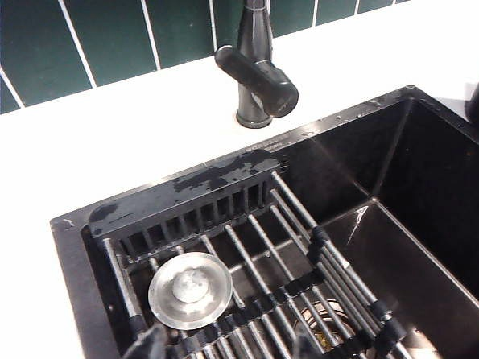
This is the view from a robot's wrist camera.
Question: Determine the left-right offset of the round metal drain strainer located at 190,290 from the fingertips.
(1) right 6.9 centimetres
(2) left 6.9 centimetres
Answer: (2)

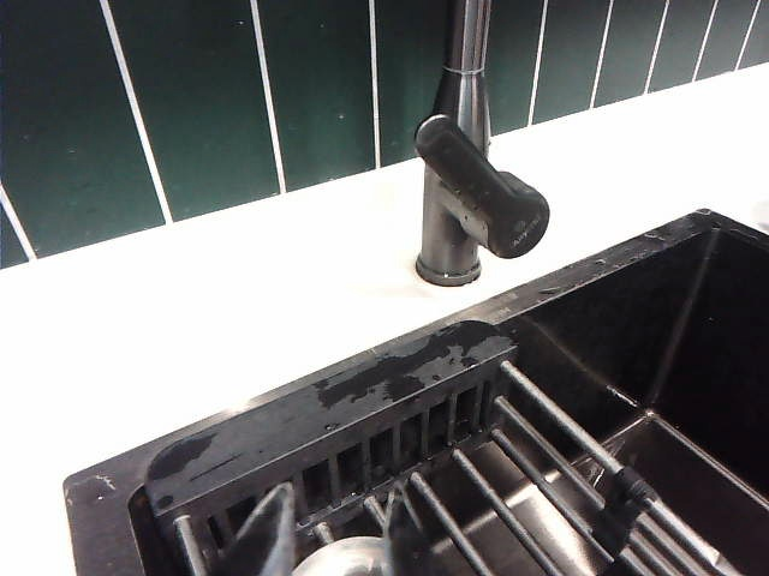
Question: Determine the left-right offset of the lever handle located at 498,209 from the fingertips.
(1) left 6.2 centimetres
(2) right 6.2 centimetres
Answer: (2)

